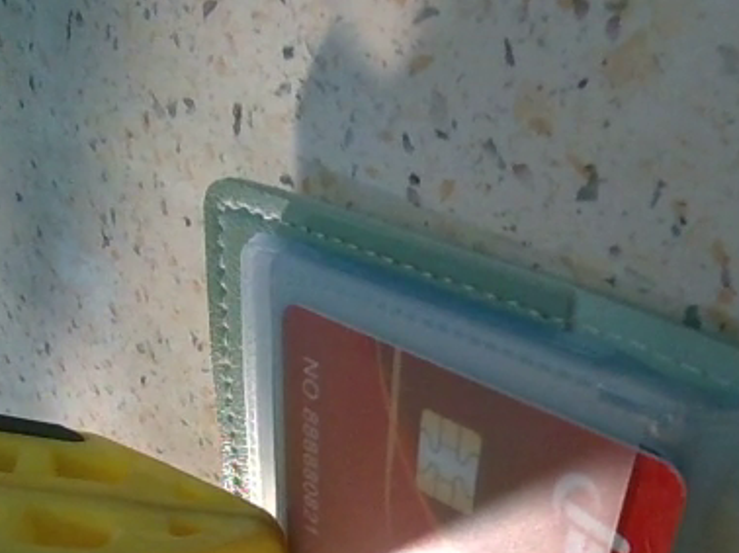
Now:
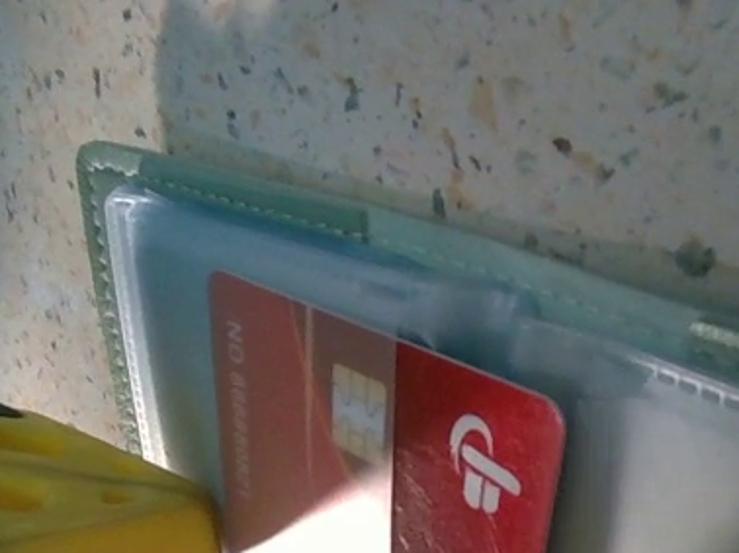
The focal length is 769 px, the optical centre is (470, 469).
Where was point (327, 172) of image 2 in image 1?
[539, 263]
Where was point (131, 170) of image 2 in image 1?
[272, 215]
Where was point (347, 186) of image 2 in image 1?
[564, 282]
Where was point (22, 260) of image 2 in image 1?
[114, 288]
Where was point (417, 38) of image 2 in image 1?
[697, 134]
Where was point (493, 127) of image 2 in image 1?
out of view
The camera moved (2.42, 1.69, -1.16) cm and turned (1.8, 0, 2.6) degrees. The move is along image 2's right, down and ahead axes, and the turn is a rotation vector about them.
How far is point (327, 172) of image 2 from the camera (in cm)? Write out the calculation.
Same point in image 1: (539, 263)
Lens distortion: small
Without the rotation = (539, 263) rotated by (-1.8, 0, -2.6) degrees = (530, 286)
Shift in x = 530 − 327 = 203 px
Pixels from centre = 530 − 470 = 60 px
Depth = (focal length × move right − pixels from centre × move ahead) ÷ shift = (769 × 2.42 − 60 × (-1.16)) ÷ 203 = (1860.98 − (-69.6)) ÷ 203 = 1930.58 ÷ 203 = 9.5 cm
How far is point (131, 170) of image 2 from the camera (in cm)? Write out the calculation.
Same point in image 1: (272, 215)
Lens distortion: small
Without the rotation = (272, 215) rotated by (-1.8, 0, -2.6) degrees = (263, 251)
Shift in x = 263 − 131 = 132 px
Pixels from centre = 263 − 470 = -207 px
Depth = (focal length × move right − pixels from centre × move ahead) ÷ shift = (769 × 2.42 − (-207) × (-1.16)) ÷ 132 = (1860.98 − 240.12) ÷ 132 = 1620.86 ÷ 132 = 12.3 cm
